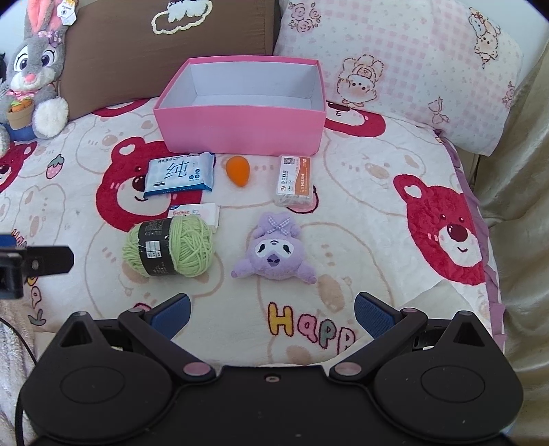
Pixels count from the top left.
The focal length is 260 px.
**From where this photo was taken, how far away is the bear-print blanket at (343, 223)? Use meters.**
0.39

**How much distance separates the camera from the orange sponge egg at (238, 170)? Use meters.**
0.41

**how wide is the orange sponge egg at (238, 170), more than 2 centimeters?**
yes

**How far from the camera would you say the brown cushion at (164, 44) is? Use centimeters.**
42

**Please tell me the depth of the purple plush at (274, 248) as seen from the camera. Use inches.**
13

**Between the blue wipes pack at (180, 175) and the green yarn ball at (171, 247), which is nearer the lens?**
green yarn ball

